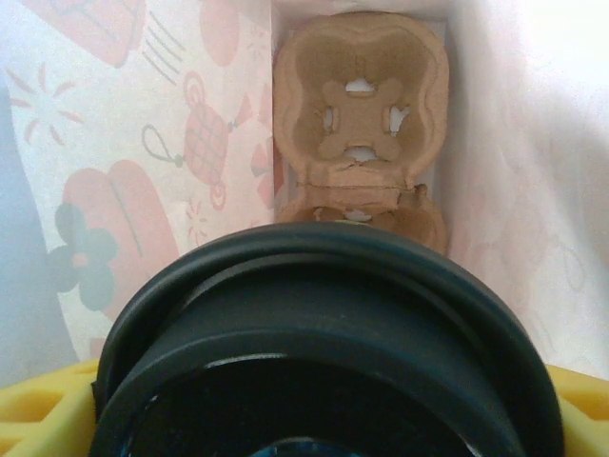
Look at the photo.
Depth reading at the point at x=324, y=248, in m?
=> approx. 0.061 m
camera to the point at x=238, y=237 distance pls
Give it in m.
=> approx. 0.064 m
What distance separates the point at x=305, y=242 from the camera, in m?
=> approx. 0.061 m
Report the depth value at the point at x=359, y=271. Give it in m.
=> approx. 0.062 m
